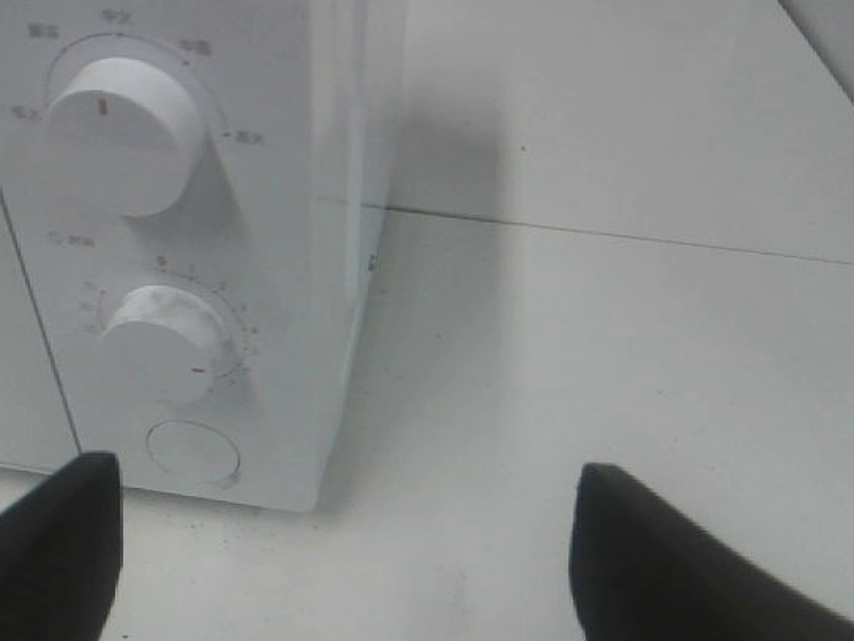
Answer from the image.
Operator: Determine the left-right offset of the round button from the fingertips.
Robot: I'd say 57 mm left.
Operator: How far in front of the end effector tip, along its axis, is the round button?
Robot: Around 150 mm forward.
